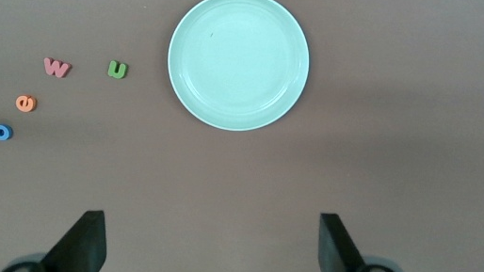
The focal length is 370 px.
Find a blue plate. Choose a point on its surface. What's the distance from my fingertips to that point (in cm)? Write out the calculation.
Where the fingertips would meet: at (215, 221), depth ≈ 16.4 cm
Blue plate: at (238, 52), depth ≈ 53.2 cm
Forward = object depth - fingertip depth = 53.2 - 16.4 = 36.8 cm
Right of the fingertips ≈ 0.9 cm
Down from the fingertips ≈ -11.3 cm
Distance = √(forward² + right² + down²) = √(36.8² + 0.9² + (-11.3)²) = 38.5 cm
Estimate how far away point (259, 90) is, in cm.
54.5
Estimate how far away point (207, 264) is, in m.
0.621
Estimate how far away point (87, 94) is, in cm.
55.3
